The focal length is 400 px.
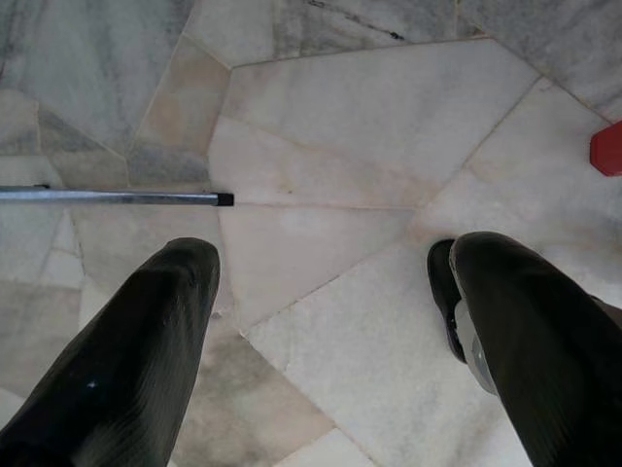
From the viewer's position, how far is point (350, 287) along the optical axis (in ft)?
2.175

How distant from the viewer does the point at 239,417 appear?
72.9 cm

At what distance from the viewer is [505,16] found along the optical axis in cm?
58.1

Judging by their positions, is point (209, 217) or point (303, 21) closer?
point (303, 21)

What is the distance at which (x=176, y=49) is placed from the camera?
695mm

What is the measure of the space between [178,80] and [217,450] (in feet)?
2.276

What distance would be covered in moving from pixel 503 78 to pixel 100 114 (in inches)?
27.94

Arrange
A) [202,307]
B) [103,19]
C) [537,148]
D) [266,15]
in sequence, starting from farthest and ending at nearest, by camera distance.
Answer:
[103,19], [266,15], [537,148], [202,307]

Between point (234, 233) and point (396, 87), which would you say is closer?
point (396, 87)

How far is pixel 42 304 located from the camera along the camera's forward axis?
2.709 ft

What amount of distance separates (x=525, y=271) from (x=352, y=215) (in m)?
0.577

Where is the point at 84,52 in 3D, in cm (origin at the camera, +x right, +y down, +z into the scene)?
(-43.6, -34.3, 74.0)

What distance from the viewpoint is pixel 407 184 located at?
630mm

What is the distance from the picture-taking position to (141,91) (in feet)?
2.359

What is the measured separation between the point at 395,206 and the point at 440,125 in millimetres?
143

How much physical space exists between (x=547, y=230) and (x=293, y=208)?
0.401 metres

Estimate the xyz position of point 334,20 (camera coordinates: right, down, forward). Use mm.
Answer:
(34, -343, 632)

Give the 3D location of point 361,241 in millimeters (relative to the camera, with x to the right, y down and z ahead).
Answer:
(78, 15, 654)

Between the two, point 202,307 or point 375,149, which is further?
point 375,149

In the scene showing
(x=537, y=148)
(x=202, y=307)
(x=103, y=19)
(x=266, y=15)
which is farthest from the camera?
(x=103, y=19)

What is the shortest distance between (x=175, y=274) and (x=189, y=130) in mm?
685

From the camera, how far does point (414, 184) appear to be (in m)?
0.628

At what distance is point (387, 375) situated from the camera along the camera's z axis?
2.167 ft
